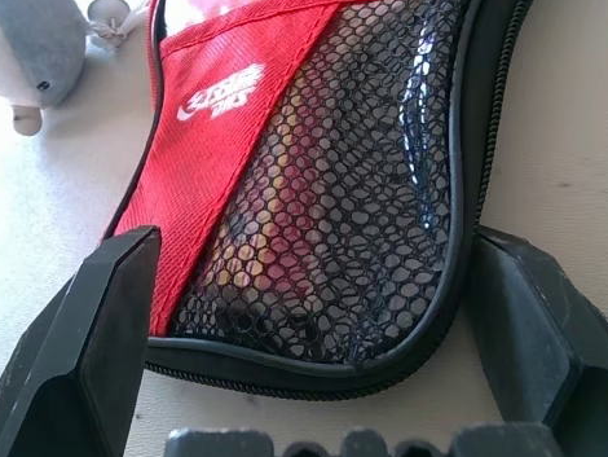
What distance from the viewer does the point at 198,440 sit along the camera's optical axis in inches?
2.37

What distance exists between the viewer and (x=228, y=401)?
14.0 centimetres

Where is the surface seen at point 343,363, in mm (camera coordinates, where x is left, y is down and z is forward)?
(-9, 30, 114)

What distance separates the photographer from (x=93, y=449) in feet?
0.281

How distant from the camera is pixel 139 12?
24.1 cm

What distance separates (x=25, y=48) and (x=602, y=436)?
0.239m

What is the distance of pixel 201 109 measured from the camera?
0.167m

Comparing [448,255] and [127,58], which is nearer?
[448,255]

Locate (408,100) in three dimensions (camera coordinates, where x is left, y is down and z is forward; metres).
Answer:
(-0.026, -0.032, 0.129)

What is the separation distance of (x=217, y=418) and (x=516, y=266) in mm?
89

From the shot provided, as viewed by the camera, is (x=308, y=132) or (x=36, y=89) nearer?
(x=308, y=132)

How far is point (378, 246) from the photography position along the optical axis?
0.387ft

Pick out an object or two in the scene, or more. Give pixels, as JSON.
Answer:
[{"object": "mesh pocket", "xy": [358, 175]}, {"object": "cord", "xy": [106, 33]}]

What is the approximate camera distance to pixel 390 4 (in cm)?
14.8

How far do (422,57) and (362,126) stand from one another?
0.023 metres

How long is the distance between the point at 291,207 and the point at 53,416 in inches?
2.91

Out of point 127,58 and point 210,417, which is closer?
point 210,417

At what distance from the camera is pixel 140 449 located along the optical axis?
145mm
